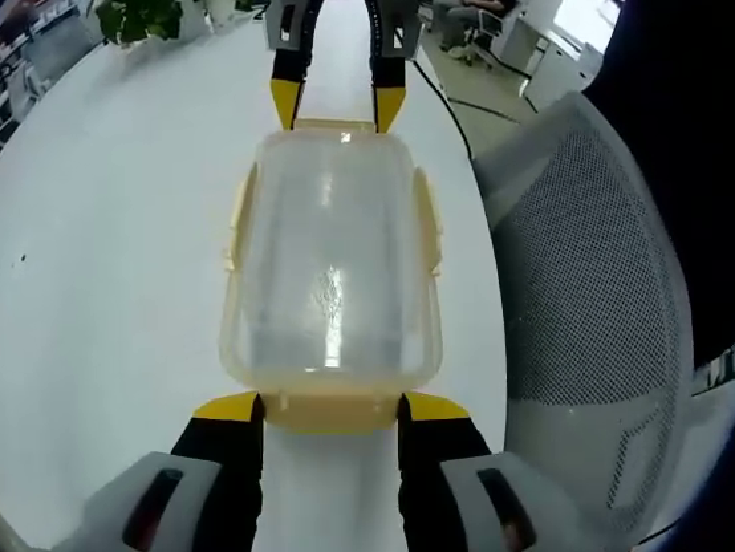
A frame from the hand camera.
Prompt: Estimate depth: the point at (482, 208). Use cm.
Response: 28.6

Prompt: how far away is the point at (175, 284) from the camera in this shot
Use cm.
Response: 19.7

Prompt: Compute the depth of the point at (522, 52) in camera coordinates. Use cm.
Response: 207.5

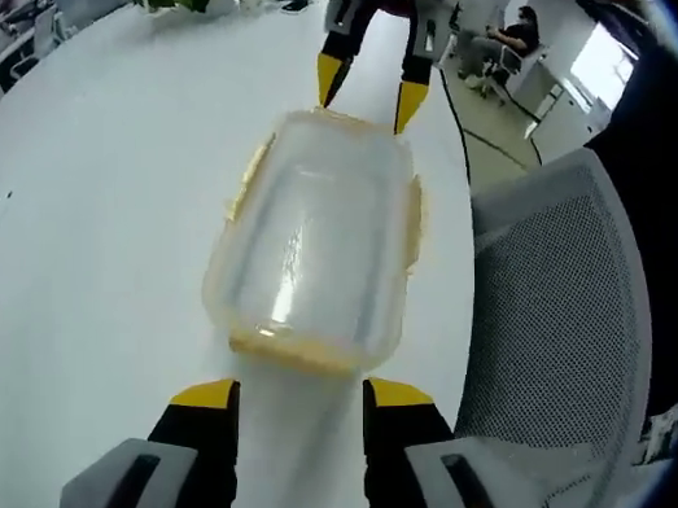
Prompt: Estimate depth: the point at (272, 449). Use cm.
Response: 15.3

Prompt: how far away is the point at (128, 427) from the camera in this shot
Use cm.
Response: 12.7

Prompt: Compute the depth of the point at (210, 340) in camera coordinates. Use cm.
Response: 17.5

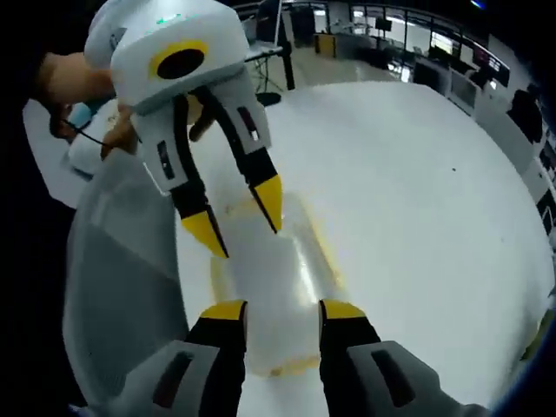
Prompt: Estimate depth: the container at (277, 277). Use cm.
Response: 22.9

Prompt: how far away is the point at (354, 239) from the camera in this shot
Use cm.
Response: 24.0

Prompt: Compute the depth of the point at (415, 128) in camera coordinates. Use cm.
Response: 36.2

